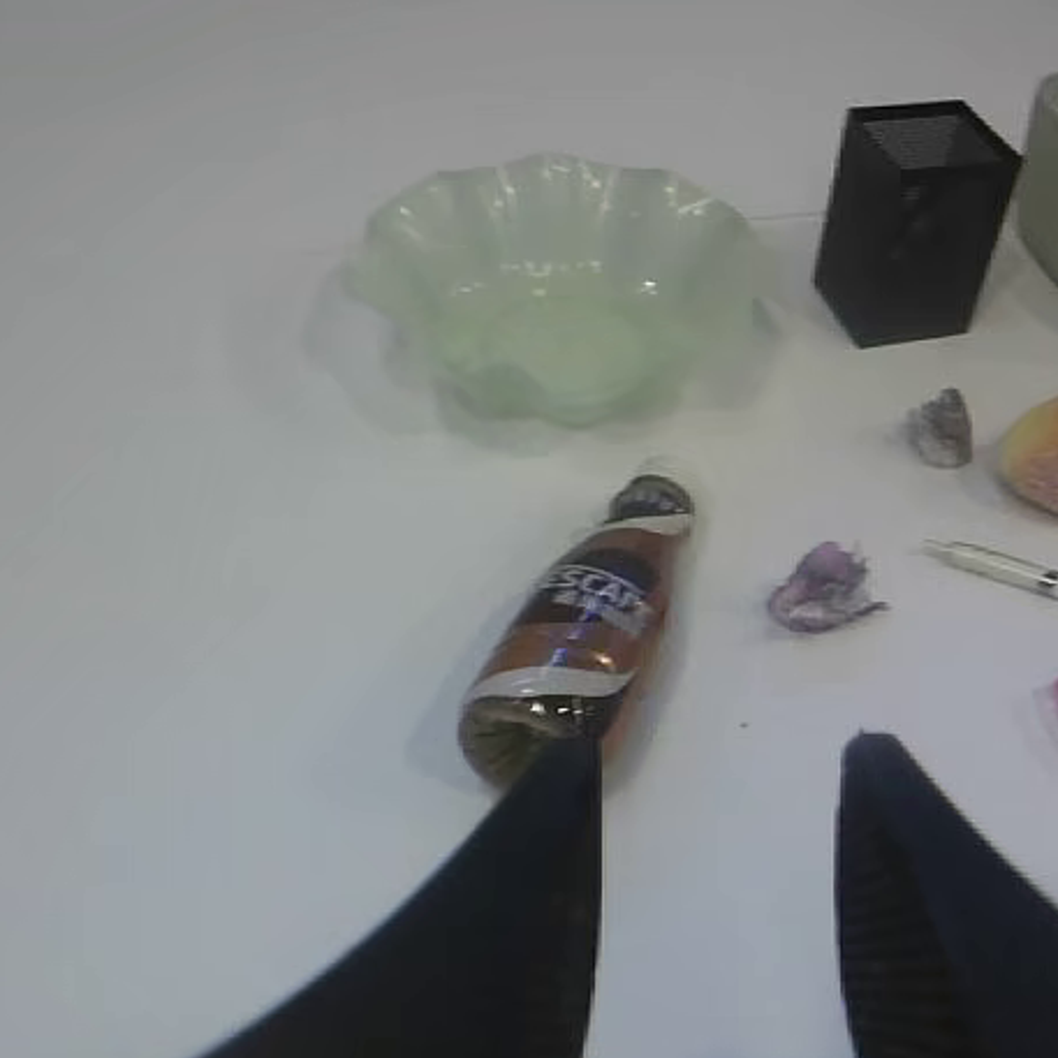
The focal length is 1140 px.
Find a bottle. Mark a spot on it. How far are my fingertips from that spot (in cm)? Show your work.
Where the fingertips would meet: at (720, 817), depth ≈ 12.0 cm
Bottle: at (577, 647), depth ≈ 40.4 cm
Forward = object depth - fingertip depth = 40.4 - 12.0 = 28.4 cm
Right of the fingertips ≈ -4.5 cm
Down from the fingertips ≈ 1.4 cm
Straight-line distance = √(forward² + right² + down²) = √(28.4² + (-4.5)² + 1.4²) = 28.8 cm
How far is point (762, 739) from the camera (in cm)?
45.4
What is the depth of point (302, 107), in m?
0.795
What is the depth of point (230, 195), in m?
0.707
